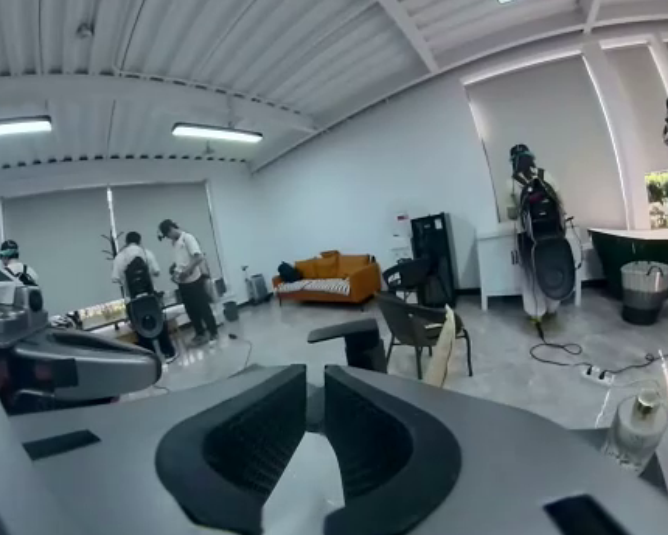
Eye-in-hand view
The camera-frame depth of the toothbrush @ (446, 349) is 0.25 metres.
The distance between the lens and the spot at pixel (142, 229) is 3.06 metres.
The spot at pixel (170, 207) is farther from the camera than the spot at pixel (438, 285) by 0.82 metres.
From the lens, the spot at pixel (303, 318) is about 3.18 metres away.
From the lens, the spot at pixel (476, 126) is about 2.24 metres away.
